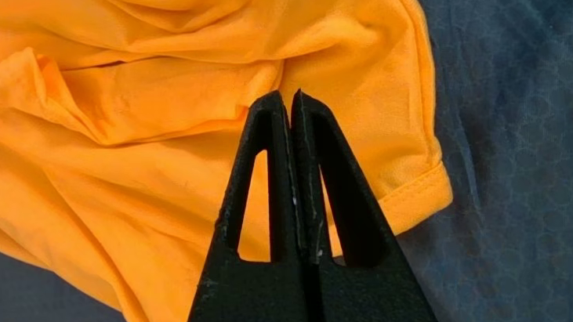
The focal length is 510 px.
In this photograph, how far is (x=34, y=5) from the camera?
230 millimetres

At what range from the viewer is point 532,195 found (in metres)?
0.188

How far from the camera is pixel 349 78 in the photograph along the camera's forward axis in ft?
0.654

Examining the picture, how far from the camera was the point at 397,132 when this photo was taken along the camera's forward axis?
0.611ft

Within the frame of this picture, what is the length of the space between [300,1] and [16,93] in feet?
0.489

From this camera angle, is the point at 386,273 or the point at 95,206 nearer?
the point at 386,273

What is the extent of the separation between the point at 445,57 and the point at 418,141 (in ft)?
0.126

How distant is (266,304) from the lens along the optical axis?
81 millimetres

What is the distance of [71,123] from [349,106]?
13.4cm

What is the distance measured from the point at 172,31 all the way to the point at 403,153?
4.35 inches

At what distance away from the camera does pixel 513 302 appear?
19.4cm

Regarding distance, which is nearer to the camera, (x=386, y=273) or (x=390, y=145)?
(x=386, y=273)

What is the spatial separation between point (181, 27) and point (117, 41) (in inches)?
1.29

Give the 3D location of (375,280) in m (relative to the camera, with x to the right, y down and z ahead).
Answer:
(0.014, 0.019, 0.084)

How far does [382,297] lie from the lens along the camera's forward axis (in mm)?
82

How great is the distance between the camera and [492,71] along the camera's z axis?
19.1 cm

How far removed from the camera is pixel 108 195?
0.240 m

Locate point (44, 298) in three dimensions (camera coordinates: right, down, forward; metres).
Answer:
(-0.145, 0.082, 0.295)

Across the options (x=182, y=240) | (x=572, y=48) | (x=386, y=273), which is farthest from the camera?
(x=182, y=240)

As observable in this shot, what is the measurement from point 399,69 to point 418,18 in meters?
0.020

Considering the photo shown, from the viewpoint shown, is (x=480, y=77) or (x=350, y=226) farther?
(x=480, y=77)

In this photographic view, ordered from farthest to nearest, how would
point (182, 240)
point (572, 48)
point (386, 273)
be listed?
point (182, 240) → point (572, 48) → point (386, 273)

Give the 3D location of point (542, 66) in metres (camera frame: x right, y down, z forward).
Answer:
(0.090, -0.034, 0.183)
